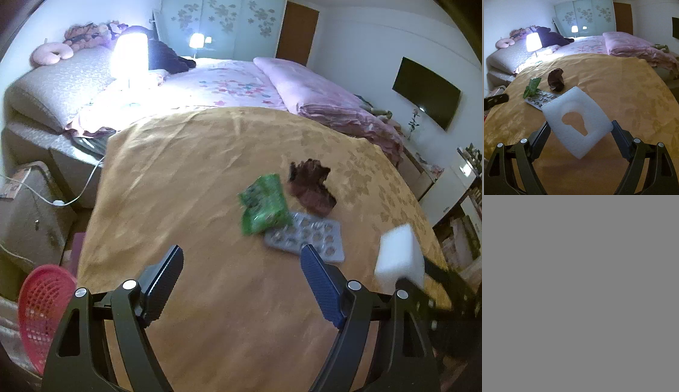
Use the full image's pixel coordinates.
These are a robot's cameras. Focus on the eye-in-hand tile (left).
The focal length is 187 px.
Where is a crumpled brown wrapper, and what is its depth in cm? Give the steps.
Pixel: (312, 188)
Endpoints: (305, 160), (317, 215)
Size in the image = √((317 - 305)² + (215 - 160)²) = 56 px
Actual size ≈ 6.9 cm
Depth = focal length · actual size / size in the image = 187 · 6.9 / 56 = 23.0 cm
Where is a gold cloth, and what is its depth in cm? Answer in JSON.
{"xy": [187, 187], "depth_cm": 20.9}
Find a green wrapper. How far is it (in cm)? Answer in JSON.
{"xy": [264, 205], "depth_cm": 18.2}
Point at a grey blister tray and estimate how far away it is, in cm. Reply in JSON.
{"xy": [308, 238], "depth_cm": 18.9}
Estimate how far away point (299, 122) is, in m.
0.397
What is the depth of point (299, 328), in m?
0.128
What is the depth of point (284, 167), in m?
0.261
